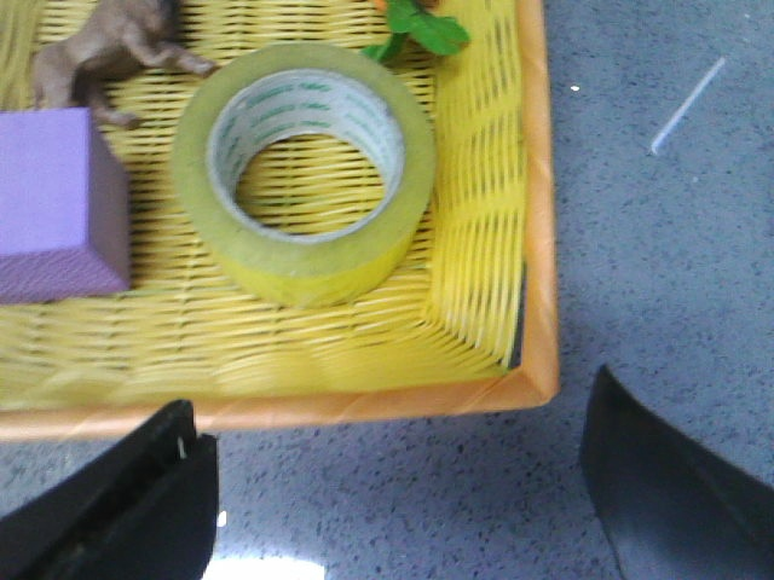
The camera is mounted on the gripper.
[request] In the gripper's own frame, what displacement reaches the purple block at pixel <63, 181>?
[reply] left by 0.129 metres, up by 0.023 metres, forward by 0.133 metres
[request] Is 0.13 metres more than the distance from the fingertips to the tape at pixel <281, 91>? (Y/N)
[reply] N
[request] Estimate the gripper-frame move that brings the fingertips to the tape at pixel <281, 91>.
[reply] left by 0.051 metres, up by 0.054 metres, forward by 0.189 metres
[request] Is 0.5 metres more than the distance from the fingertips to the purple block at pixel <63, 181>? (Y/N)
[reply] Y
